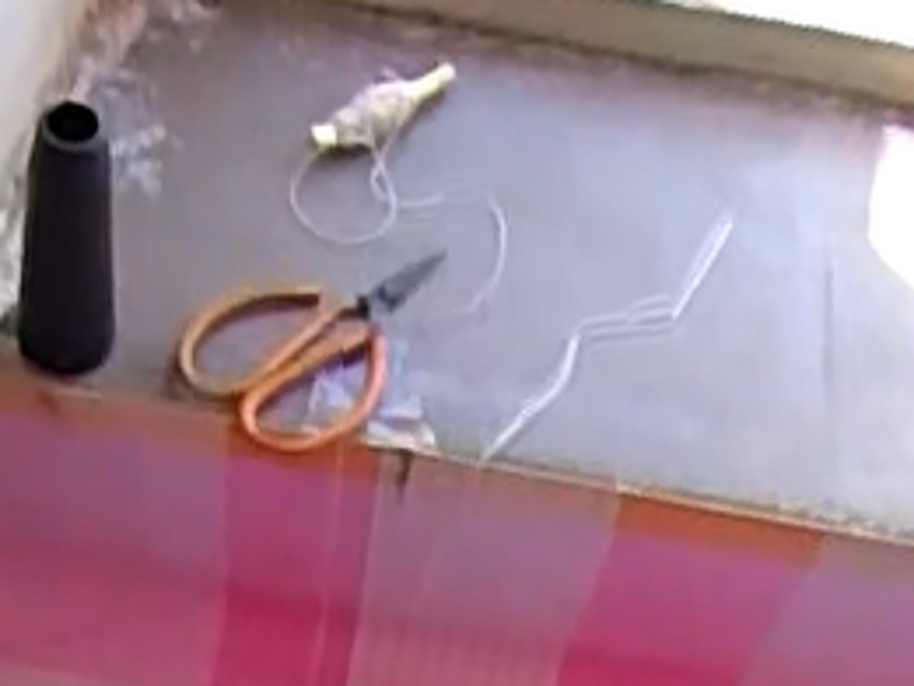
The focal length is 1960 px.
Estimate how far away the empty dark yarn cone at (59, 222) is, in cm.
75.2
